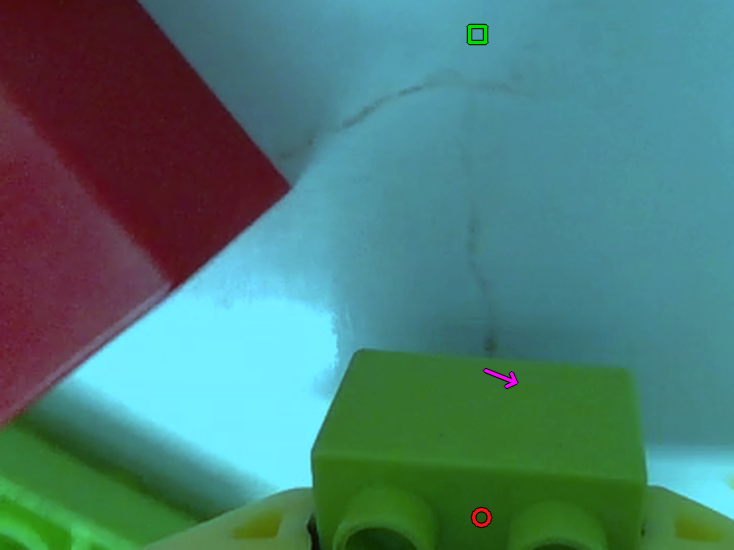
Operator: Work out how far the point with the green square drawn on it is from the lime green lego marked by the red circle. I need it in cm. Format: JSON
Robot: {"result_cm": 5.2}
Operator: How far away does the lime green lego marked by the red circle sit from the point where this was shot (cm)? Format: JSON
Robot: {"result_cm": 7.4}
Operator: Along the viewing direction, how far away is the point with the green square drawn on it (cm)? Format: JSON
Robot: {"result_cm": 8.7}
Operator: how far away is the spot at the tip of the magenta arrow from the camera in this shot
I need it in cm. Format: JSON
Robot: {"result_cm": 8.5}
